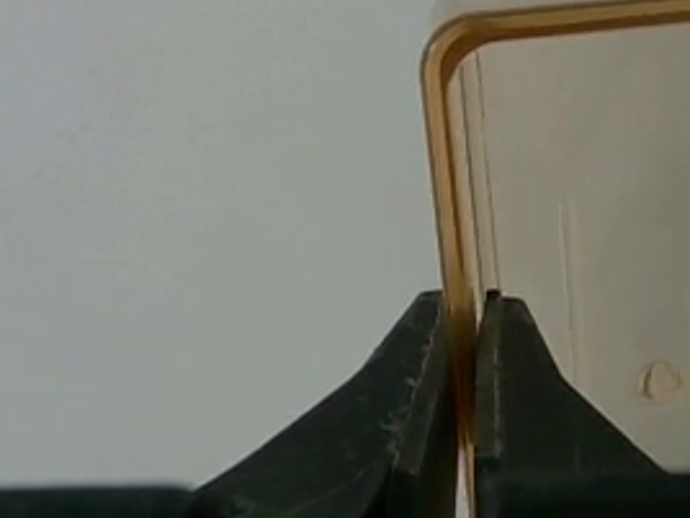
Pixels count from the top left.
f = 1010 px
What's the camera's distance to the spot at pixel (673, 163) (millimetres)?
roughly 149 millimetres
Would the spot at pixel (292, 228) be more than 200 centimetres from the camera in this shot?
no
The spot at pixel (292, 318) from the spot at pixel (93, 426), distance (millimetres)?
roughly 135 millimetres
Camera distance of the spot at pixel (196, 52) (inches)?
roughly 26.7 inches
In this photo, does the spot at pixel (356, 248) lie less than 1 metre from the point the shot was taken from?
yes
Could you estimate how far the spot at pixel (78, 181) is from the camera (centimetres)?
roughly 66.2 centimetres
